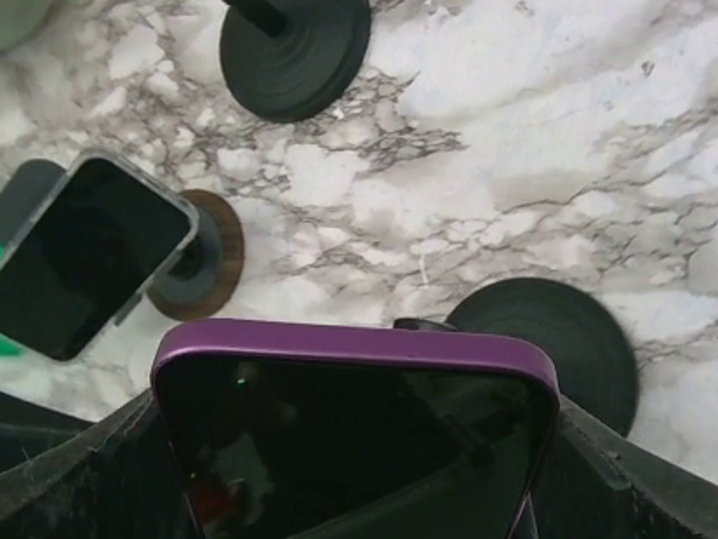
Input: Which way, left or right, should you tell someone standing behind the camera and facing the same way to turn so the purple-cased phone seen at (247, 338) is straight ahead?
Output: left
Input: Were the purple-cased phone exchanged with an item placed at the very middle of the picture, in which direction, left or right, would the purple-cased phone be carried?
Output: right
